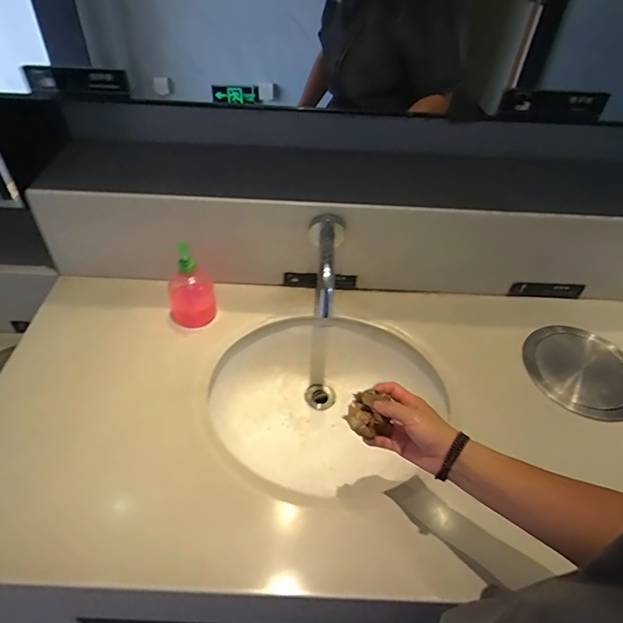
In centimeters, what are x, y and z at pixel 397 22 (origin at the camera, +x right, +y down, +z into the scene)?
(19.9, -66.9, 98.9)

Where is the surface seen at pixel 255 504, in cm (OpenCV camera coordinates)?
(-7.8, 26.7, 61.6)

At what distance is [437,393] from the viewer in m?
0.835

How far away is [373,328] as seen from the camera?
84.9 cm

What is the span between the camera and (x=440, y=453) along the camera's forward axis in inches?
19.81

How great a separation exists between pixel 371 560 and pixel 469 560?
0.407 feet

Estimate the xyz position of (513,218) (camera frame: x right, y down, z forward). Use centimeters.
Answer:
(35.0, -16.3, 76.6)

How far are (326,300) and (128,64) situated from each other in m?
2.322

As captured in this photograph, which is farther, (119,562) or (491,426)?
(491,426)

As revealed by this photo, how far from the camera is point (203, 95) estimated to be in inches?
101.12

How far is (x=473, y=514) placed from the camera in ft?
2.012

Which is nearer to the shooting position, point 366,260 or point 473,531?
point 473,531

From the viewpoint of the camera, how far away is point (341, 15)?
1.076 m

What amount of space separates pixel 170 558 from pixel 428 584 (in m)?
0.325

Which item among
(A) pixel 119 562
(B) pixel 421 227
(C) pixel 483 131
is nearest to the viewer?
(A) pixel 119 562

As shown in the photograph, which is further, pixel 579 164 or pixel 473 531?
pixel 579 164

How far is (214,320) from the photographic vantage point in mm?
811

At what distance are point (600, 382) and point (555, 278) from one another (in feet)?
0.724

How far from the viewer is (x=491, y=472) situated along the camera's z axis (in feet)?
1.562

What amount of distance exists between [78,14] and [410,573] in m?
2.701

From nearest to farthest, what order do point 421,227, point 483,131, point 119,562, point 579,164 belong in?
point 119,562
point 483,131
point 421,227
point 579,164

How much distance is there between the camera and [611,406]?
743mm

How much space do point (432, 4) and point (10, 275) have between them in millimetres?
1017
